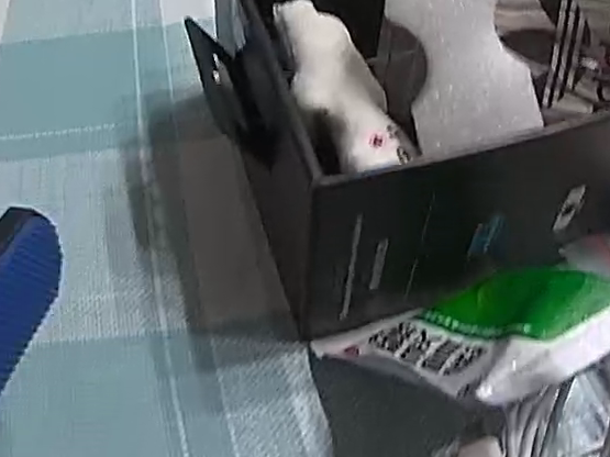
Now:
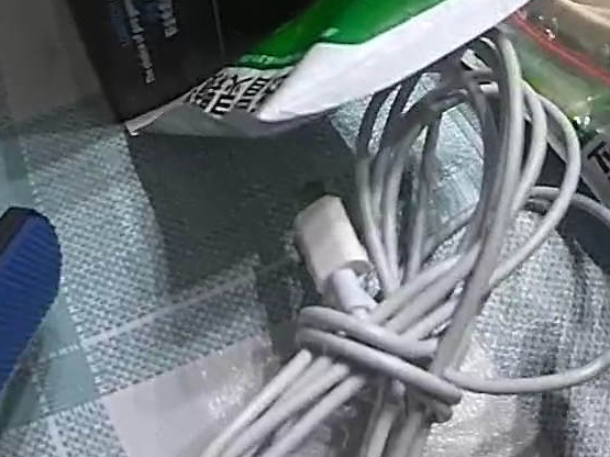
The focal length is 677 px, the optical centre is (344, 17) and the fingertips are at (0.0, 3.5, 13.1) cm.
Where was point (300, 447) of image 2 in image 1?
out of view
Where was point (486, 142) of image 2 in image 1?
out of view
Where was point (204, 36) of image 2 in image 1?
[395, 288]
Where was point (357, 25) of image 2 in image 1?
[543, 325]
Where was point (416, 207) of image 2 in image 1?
[543, 446]
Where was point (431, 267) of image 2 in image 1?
out of view
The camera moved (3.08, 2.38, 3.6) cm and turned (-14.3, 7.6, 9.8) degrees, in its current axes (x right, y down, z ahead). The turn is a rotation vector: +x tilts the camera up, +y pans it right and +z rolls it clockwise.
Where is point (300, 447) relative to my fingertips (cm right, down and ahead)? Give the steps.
Match in image 1: out of view, so can't triangulate
Estimated depth ≈ 11.2 cm
Right of the camera ≈ -0.9 cm
Down from the camera ≈ 8.4 cm
From the fingertips = (right, down, depth) - fingertips = (-0.9, 8.4, 11.2) - (0.0, 3.5, 13.1) = (-0.9, 4.9, -1.9) cm
Between the fingers? no
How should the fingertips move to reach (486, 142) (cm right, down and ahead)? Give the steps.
Match in image 1: out of view, so can't triangulate
Estimated depth ≈ 12.3 cm
Right of the camera = (x - centre x) · depth / focal length = (486 - 344) · 12.3 / 677 = 2.6 cm
Down from the camera = (y - centre y) · depth / focal length = (142 - 17) · 12.3 / 677 = 2.3 cm
From the fingertips = (right, down, depth) - fingertips = (2.6, 2.3, 12.3) - (0.0, 3.5, 13.1) = (2.6, -1.2, -0.8) cm
Between the fingers? maybe
